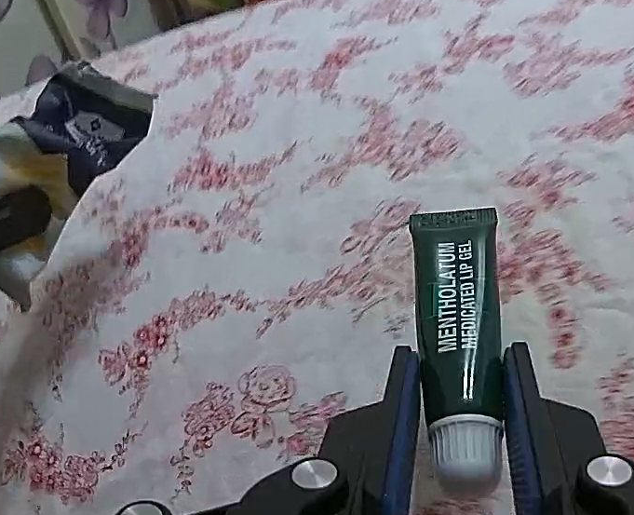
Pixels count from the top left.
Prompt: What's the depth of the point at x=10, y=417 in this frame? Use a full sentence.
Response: The range from the camera to the point at x=10, y=417 is 9 inches.

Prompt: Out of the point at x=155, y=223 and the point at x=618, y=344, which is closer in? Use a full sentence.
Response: In this photo, of the point at x=155, y=223 and the point at x=618, y=344, the one closer to the camera is the point at x=618, y=344.

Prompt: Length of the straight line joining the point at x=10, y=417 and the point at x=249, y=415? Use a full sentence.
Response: Taking depth into account, the point at x=10, y=417 and the point at x=249, y=415 are 5 inches apart.

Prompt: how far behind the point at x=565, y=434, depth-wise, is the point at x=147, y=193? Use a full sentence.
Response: From the viewpoint, the point at x=147, y=193 is farther than the point at x=565, y=434 by approximately 8 inches.

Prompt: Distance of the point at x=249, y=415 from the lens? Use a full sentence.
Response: Relative to the camera, the point at x=249, y=415 sits at a depth of 7 inches.

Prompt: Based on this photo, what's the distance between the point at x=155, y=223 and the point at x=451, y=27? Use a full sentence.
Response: The vector from the point at x=155, y=223 to the point at x=451, y=27 has a length of 8 inches.

